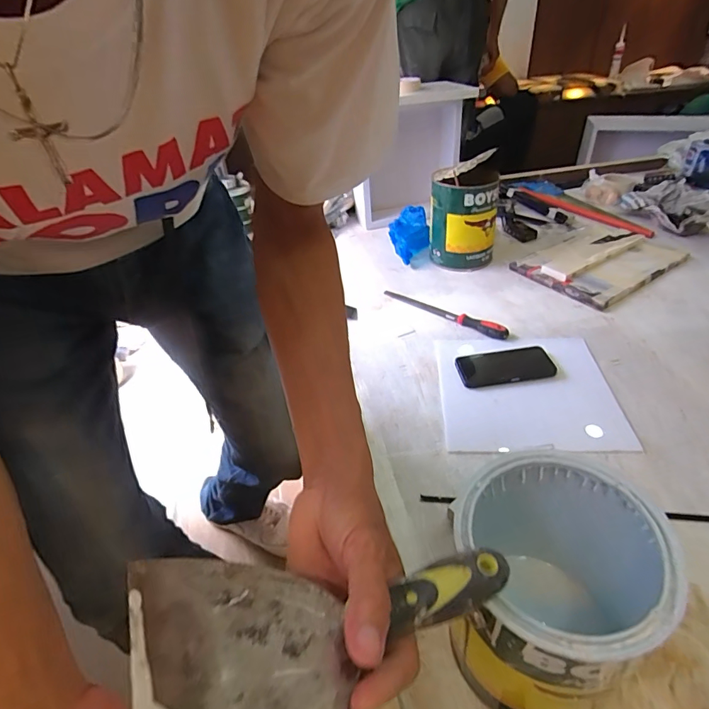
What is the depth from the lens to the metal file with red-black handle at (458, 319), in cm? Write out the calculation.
Edges: (384, 293), (509, 331)
True span across the view ≈ 28.0 cm
Span in pixels = √((509 − 384)² + (331 − 293)²) = 131 px
Focal length ≈ 440 px
Depth = focal length × true span ÷ span in pixels = 440 × 28.0 ÷ 131 = 94.0 cm
